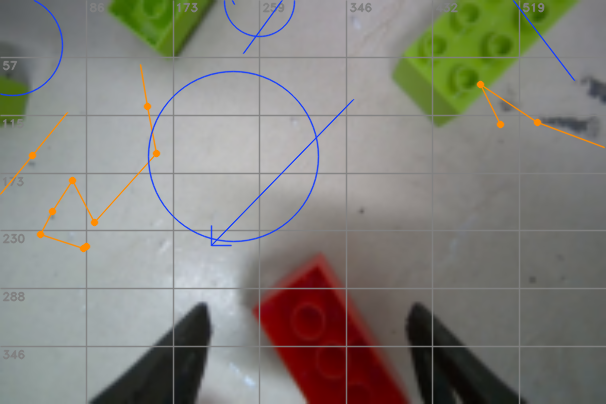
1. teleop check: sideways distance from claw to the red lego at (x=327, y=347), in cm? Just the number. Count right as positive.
+0.7
